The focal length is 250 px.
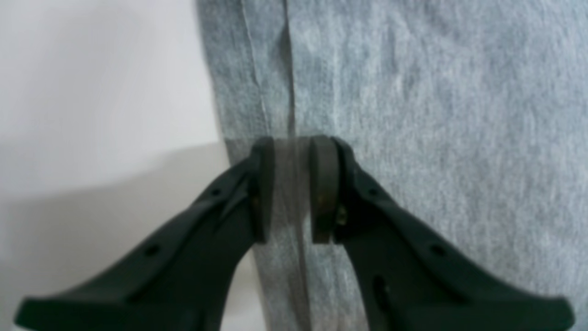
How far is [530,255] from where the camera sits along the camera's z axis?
123 millimetres

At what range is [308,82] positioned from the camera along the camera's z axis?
118 mm

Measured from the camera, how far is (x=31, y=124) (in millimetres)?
129

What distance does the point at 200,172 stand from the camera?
0.417 feet

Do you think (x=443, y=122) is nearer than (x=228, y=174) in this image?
No

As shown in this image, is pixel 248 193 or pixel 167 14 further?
pixel 167 14

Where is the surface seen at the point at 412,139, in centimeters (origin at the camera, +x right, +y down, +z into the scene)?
(5.5, -1.4, 12.0)

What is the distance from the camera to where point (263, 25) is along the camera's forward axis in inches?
4.60

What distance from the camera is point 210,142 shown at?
0.409 ft

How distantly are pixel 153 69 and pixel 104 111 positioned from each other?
3.4cm

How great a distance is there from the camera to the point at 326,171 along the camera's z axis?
3.44 inches

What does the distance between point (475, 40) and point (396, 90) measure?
0.041 m

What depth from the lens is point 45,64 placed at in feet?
0.408

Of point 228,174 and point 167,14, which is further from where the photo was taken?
point 167,14

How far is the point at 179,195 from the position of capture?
129mm

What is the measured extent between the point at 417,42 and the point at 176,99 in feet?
0.387

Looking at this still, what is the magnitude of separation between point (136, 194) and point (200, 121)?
0.052m

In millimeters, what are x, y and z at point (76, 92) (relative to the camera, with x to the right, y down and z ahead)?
(-113, -39, 125)

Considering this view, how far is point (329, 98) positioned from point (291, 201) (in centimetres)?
5.4

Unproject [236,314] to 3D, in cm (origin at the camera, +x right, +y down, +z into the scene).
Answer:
(-3.4, 8.0, 13.7)
